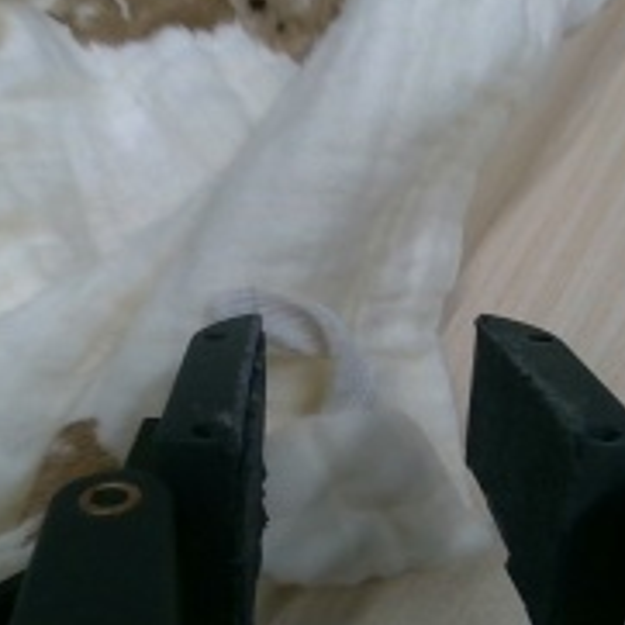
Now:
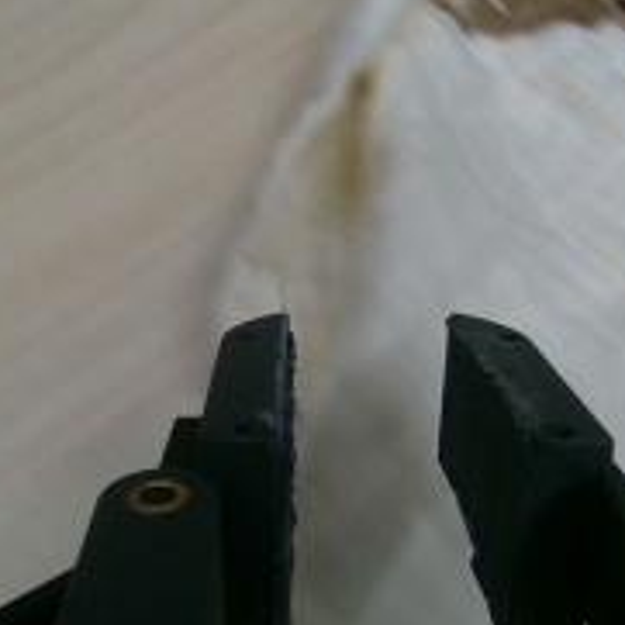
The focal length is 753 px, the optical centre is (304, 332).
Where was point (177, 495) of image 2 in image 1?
on the gripper
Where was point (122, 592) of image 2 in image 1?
on the gripper
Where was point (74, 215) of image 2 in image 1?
out of view
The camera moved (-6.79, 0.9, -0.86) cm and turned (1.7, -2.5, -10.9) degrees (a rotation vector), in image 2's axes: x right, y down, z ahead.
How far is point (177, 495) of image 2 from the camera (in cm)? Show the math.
In image 1: it moves with the camera, so can't triangulate
Depth ≈ 7.2 cm
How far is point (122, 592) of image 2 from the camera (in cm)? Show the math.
In image 1: it moves with the camera, so can't triangulate
Depth ≈ 5.9 cm
